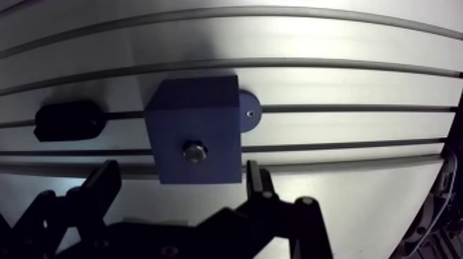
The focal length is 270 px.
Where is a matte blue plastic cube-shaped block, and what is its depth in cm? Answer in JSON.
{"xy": [191, 111], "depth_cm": 19.6}
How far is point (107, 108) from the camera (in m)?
0.271
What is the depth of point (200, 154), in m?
0.208
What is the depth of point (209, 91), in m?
0.221
